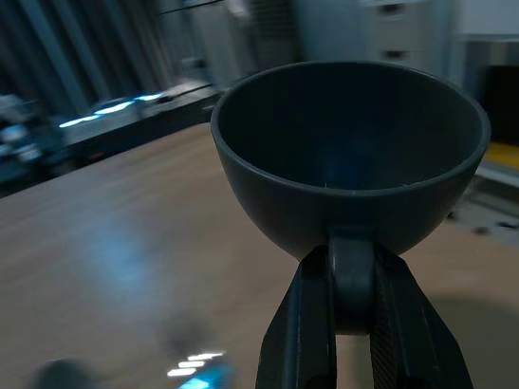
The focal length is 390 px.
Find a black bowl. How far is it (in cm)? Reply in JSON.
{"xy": [370, 147], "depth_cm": 16.9}
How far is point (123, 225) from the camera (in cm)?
36.9
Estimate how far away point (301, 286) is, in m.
0.08
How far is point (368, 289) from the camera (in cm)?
8.8
